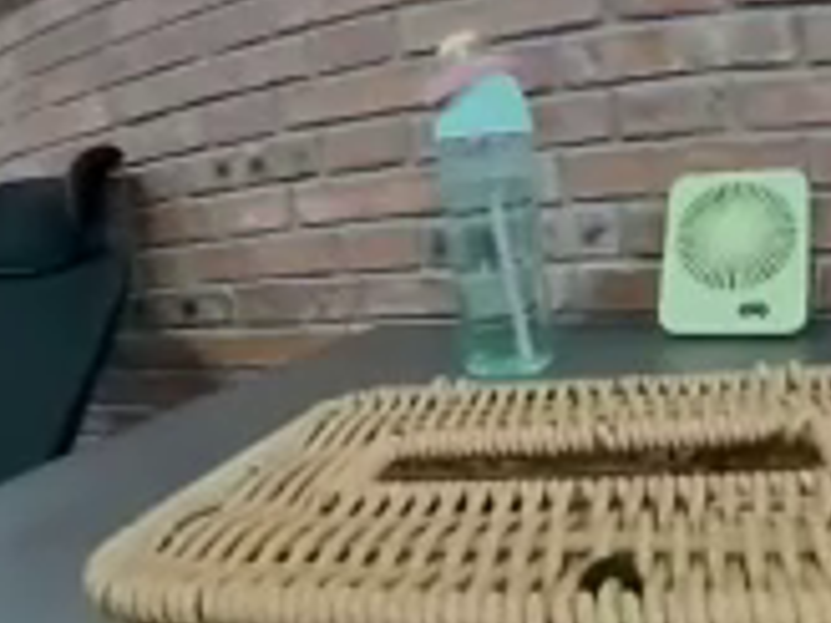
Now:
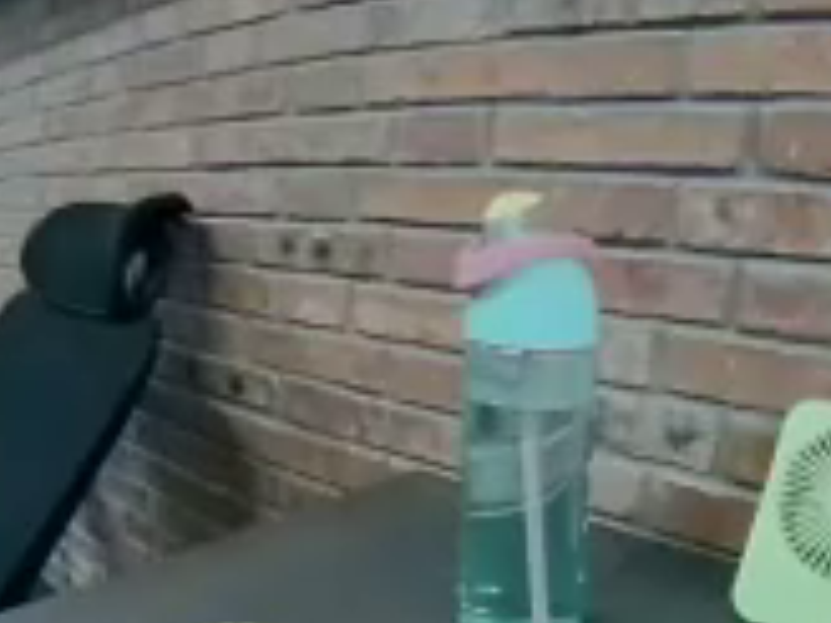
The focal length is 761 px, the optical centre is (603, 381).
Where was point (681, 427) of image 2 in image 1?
[591, 225]
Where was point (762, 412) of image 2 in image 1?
[650, 197]
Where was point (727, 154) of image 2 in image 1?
[590, 11]
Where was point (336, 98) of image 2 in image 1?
[249, 33]
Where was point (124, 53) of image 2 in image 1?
[18, 42]
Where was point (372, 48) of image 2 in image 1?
out of view
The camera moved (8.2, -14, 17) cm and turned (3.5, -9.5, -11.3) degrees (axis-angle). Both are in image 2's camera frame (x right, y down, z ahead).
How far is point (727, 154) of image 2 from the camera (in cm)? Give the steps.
In image 1: (590, 11)
Lens distortion: too large to triangulate
Depth by eye ≈ 56.5 cm
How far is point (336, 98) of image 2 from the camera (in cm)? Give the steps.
In image 1: (249, 33)
Lens distortion: too large to triangulate
Depth by eye ≈ 76.7 cm
